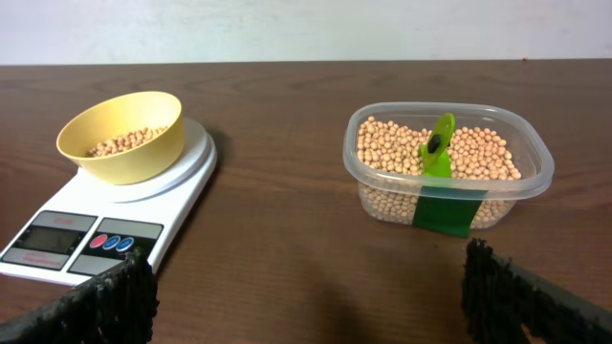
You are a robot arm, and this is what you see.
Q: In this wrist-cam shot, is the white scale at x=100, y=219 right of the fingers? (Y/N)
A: N
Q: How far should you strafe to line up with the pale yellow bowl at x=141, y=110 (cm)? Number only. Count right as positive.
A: -18.7
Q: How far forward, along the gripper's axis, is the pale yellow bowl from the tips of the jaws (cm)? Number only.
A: 27.6
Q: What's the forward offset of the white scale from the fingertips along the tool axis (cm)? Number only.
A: 17.2
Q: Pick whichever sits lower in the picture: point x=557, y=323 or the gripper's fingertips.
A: point x=557, y=323
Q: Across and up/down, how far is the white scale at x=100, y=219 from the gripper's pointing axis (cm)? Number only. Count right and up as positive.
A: (-19.2, -9.2)
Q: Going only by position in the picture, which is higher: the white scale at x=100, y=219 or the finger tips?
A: the white scale at x=100, y=219
